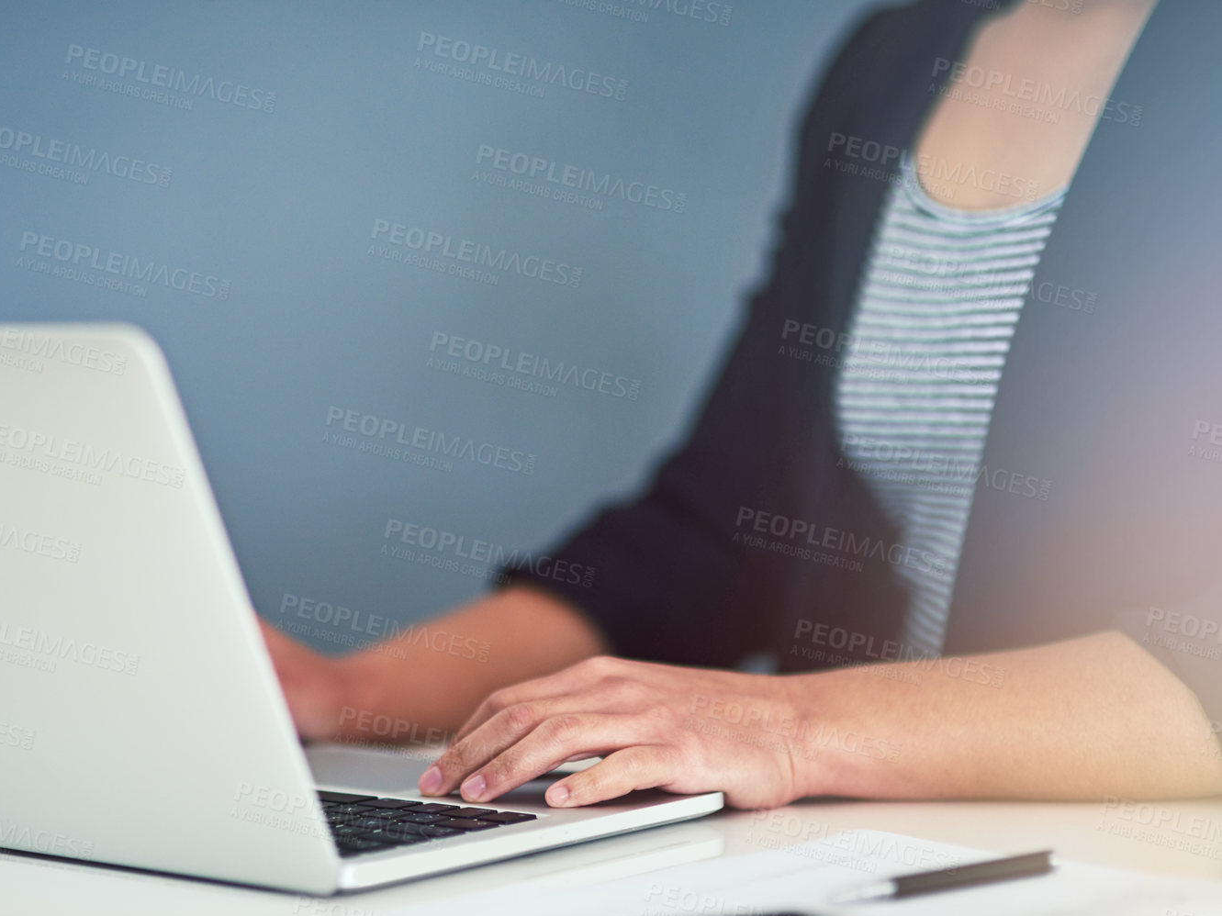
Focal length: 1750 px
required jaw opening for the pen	1.0 centimetres
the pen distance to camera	78.4 centimetres
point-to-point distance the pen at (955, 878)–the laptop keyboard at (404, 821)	25.5 centimetres
